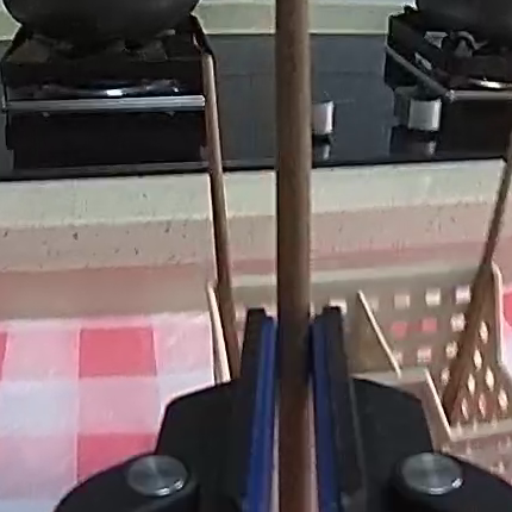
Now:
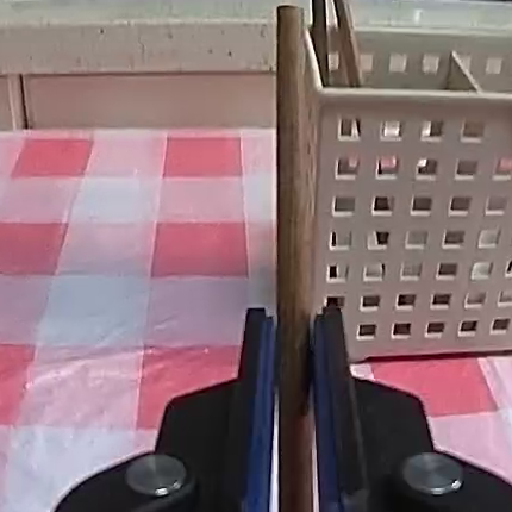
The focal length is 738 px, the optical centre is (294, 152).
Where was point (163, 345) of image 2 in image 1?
out of view
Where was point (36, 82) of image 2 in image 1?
out of view
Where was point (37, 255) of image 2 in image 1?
out of view
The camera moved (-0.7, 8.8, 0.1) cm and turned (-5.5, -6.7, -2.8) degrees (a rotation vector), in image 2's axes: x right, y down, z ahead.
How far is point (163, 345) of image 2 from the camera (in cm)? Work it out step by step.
Match in image 1: out of view, so can't triangulate
Estimated depth ~ 36.3 cm
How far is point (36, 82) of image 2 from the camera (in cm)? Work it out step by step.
Match in image 1: out of view, so can't triangulate
Estimated depth ~ 54.7 cm
